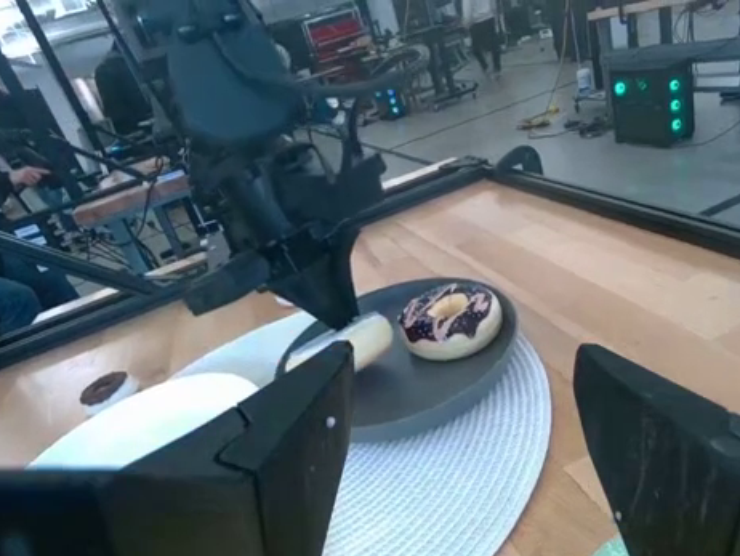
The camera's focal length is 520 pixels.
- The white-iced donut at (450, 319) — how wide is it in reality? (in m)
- 0.077 m
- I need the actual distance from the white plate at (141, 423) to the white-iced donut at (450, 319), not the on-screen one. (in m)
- 0.252 m
